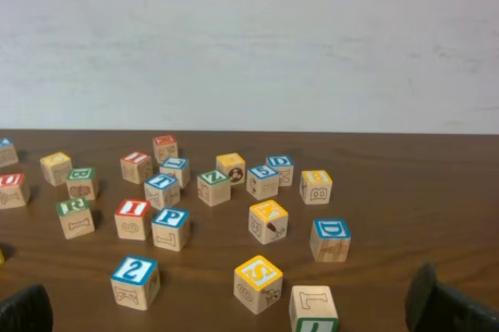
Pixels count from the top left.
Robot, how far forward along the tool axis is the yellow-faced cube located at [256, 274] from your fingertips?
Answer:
16 cm
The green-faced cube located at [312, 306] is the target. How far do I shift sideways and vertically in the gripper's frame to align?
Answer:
6 cm right, then 12 cm down
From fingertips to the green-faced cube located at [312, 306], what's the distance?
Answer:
18 cm
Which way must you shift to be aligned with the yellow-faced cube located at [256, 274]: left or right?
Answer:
Right
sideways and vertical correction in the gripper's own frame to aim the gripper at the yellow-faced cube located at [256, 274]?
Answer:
2 cm right, then 11 cm down
